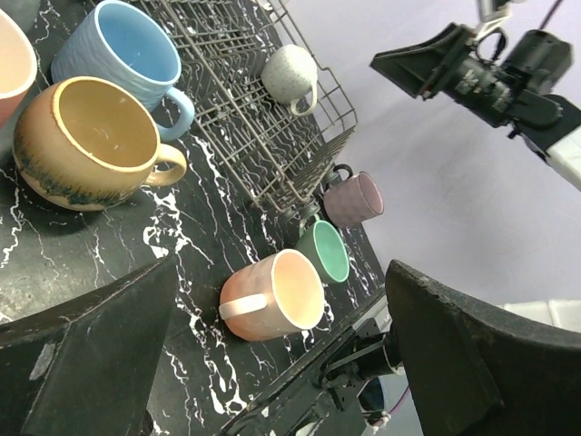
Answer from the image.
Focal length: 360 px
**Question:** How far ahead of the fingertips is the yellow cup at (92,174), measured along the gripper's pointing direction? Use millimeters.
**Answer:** 108mm

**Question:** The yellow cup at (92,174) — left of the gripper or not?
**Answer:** Yes

